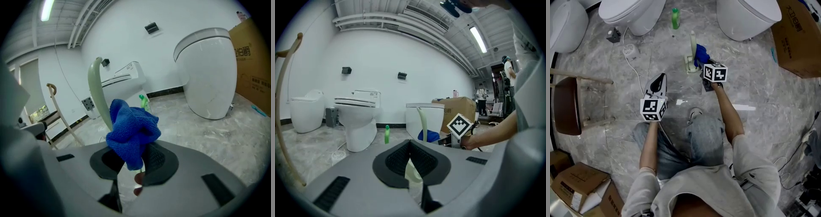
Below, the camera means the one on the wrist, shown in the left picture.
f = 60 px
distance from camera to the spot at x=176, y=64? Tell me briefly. Somewhere near 0.561 m.
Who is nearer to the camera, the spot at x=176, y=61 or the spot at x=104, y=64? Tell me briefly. The spot at x=176, y=61, I think.
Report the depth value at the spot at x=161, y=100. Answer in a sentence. That's 0.862 m.
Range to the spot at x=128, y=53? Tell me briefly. Roughly 0.928 m.
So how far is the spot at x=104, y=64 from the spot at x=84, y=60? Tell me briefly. Looks like 1.358 m.
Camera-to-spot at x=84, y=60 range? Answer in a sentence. It's about 1.548 m away.
